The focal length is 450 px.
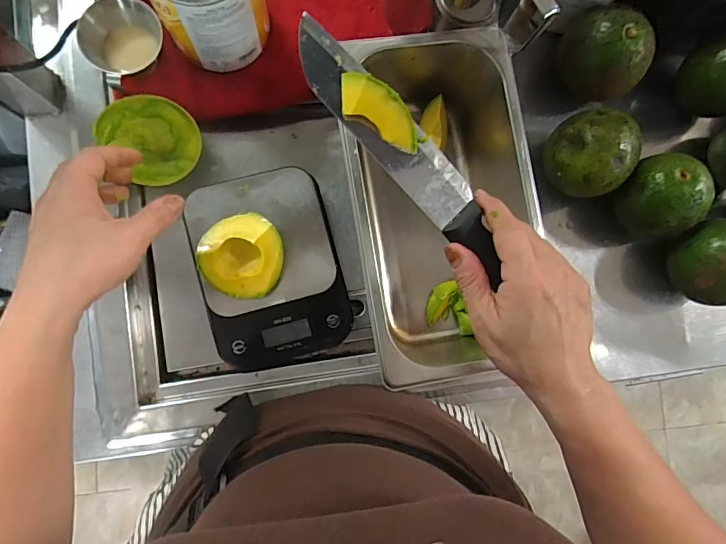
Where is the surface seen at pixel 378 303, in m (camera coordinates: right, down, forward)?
(0.014, 0.028, 0.398)

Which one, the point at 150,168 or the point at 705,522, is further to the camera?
the point at 150,168

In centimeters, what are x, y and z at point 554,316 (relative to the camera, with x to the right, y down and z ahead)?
(11.5, 2.7, 26.8)

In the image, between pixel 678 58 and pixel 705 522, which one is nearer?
pixel 705 522

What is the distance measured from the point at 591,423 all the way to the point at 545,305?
7.8 centimetres

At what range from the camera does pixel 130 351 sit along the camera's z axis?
0.44 m

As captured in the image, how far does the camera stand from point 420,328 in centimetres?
49.8

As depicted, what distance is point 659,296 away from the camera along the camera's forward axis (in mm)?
506

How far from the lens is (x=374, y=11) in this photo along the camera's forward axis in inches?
19.04

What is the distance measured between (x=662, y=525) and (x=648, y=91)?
1.586 ft

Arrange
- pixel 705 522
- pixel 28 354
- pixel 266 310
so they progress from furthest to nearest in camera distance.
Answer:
pixel 266 310
pixel 705 522
pixel 28 354

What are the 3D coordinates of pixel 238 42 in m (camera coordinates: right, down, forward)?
(-0.118, -0.218, 0.424)

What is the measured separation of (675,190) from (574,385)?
26.6 centimetres

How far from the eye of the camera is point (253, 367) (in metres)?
0.47

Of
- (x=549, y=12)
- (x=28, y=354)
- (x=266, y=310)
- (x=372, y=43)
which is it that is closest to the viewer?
(x=28, y=354)

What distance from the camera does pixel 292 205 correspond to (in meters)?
0.46

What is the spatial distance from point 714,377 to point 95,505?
69.86 inches

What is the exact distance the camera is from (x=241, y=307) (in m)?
0.46

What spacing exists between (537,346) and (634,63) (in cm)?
33.6

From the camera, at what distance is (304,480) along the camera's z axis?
0.890ft

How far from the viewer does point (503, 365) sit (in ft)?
0.93

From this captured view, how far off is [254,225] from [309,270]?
0.252ft

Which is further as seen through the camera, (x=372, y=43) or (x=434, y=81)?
(x=434, y=81)
